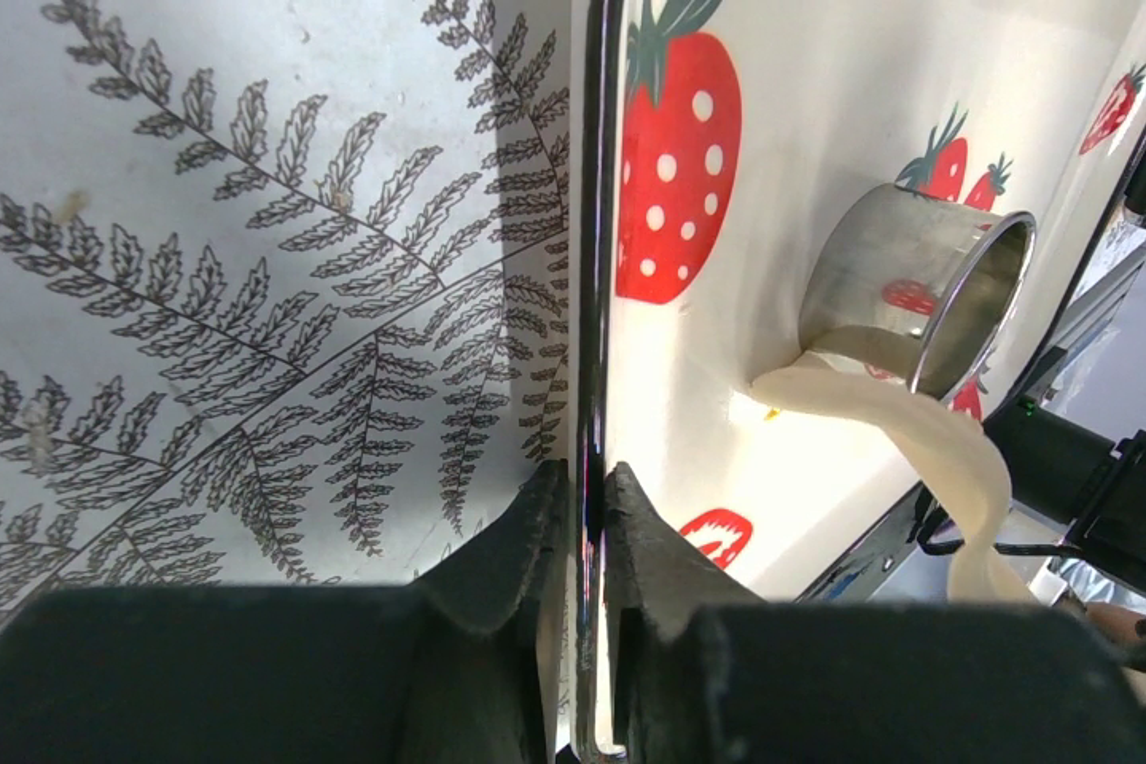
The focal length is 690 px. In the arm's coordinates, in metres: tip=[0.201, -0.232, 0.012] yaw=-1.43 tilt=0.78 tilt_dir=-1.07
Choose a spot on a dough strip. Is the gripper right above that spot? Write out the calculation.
Dough strip: pixel (939, 452)
Spot straight below the gripper: (571, 466)
Gap right in the image ≈ 0.062 m
Gap up in the image ≈ 0.001 m
Image right, in the arm's axes = (cos(yaw), sin(yaw)) = (cos(-1.43), sin(-1.43)) = (0.140, -0.990)
Image up, in the arm's axes = (-sin(yaw), cos(yaw)) = (0.990, 0.140)
Move = gap right × image right + gap up × image up = 0.062 × (0.140, -0.990) + 0.001 × (0.990, 0.140) = (0.010, -0.061) m
New position = tip + move = (0.201, -0.232) + (0.010, -0.061) = (0.211, -0.293) m
Length of the move = √(0.010² + (-0.061)²) = 0.062 m
Lined up (within 0.02 m)? 0.062 ≥ 0.02, so no
